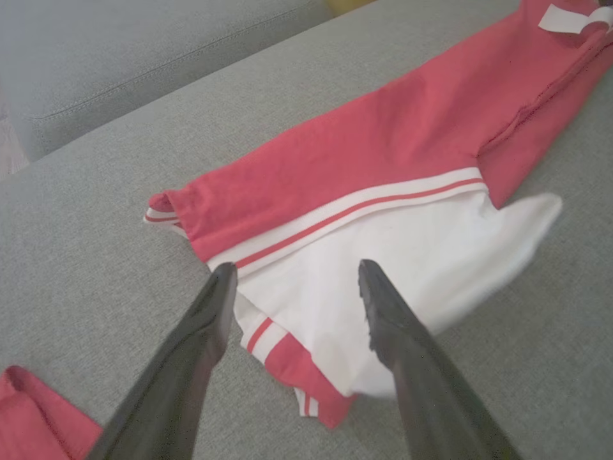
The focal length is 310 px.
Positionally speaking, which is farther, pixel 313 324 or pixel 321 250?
pixel 321 250

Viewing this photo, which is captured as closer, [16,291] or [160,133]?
[16,291]

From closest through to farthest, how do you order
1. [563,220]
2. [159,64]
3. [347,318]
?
[347,318]
[563,220]
[159,64]

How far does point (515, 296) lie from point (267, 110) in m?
0.225

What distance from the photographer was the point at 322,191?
0.606 feet

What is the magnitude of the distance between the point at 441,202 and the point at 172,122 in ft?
0.775

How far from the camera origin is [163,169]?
0.238 metres

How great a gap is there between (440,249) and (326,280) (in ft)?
0.205

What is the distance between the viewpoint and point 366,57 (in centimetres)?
30.6

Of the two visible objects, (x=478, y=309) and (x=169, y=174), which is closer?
(x=478, y=309)

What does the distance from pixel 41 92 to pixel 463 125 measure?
521mm

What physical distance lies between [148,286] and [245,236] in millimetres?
68

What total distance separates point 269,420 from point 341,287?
0.231ft

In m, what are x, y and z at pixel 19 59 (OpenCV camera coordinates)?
(-0.452, -0.270, 0.466)

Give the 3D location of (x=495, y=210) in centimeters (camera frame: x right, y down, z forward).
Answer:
(10.5, -1.1, 17.5)

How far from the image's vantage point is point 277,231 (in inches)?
6.86

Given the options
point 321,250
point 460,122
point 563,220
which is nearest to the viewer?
point 321,250

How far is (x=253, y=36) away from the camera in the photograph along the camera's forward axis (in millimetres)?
497

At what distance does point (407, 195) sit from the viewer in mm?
181

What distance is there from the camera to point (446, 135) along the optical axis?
0.208 meters

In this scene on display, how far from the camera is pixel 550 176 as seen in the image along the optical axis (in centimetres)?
20.7

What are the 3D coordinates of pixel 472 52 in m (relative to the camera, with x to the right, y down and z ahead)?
(0.128, -0.137, 0.245)

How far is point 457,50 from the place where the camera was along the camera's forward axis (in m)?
0.251
